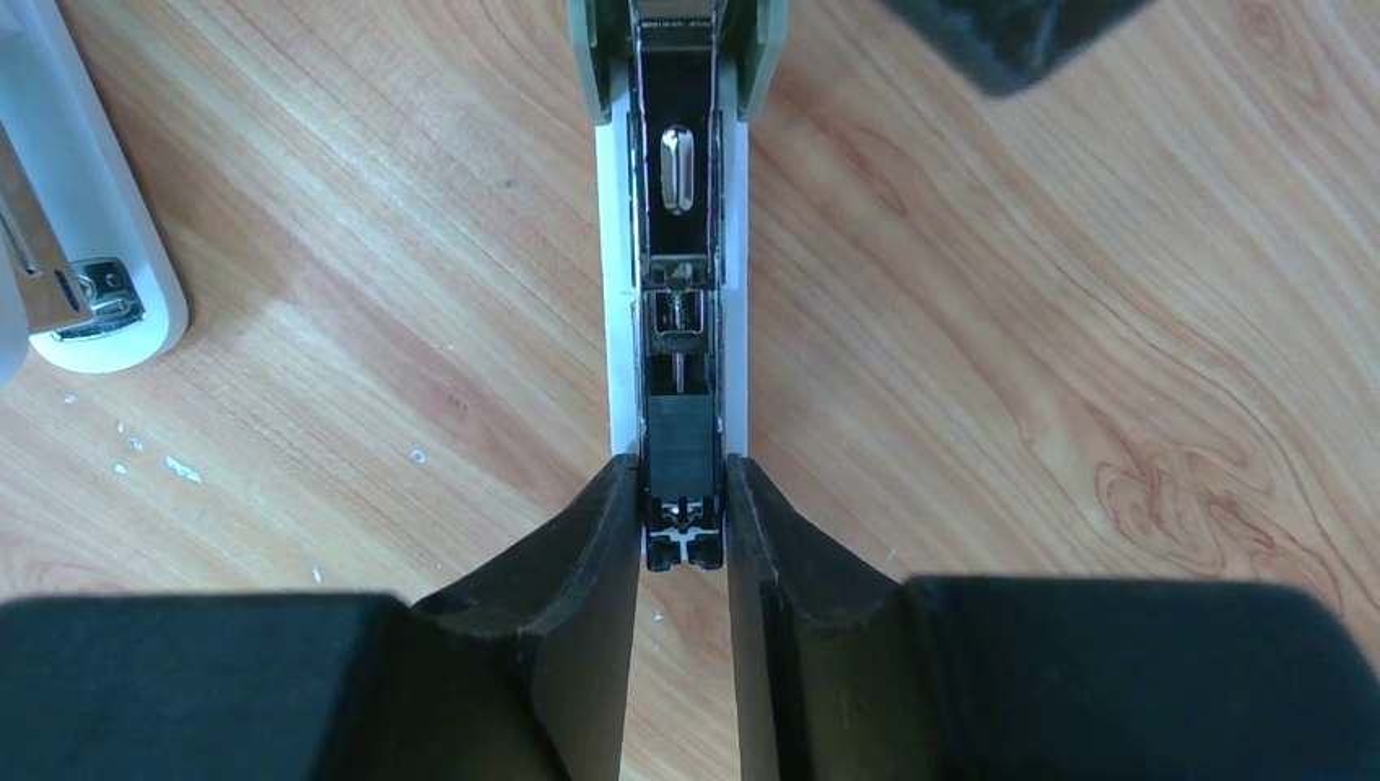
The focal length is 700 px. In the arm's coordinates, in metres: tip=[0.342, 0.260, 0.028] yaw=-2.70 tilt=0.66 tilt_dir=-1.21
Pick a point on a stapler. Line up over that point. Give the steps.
Stapler: pixel (93, 305)
Where the gripper would land: (655, 471)
Gap right in the picture ≈ -0.112 m
Gap up in the picture ≈ 0.036 m
Picture right, in the arm's axes = (cos(yaw), sin(yaw)) = (cos(-2.70), sin(-2.70)) = (-0.904, -0.427)
Picture up, in the arm's axes = (-sin(yaw), cos(yaw)) = (0.427, -0.904)
Move = gap right × picture right + gap up × picture up = -0.112 × (-0.904, -0.427) + 0.036 × (0.427, -0.904) = (0.117, 0.015) m
New position = tip + move = (0.342, 0.260) + (0.117, 0.015) = (0.459, 0.275) m
Length of the move = √(0.117² + 0.015²) = 0.118 m
Lined up already (within 0.02 m)? 0.118 ≥ 0.02, so no
